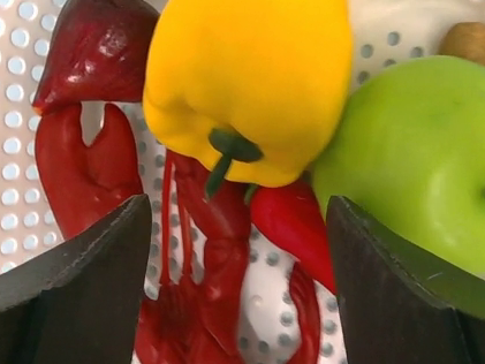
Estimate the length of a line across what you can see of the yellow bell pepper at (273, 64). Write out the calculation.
Actual span ≈ 6.4 cm
Edges: (149, 50), (350, 73)
Span in the image = √((350 - 149)² + (73 - 50)²) = 202 px
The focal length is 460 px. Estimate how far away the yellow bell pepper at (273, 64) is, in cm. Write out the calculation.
Depth = focal length × actual span / span in the image = 460 × 6.4 / 202 = 14.6 cm
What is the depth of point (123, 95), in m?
0.183
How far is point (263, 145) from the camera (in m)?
0.149
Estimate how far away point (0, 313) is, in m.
0.063
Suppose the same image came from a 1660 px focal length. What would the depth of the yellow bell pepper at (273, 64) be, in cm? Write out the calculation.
Depth = focal length × actual span / span in the image = 1660 × 6.4 / 202 = 52.6 cm
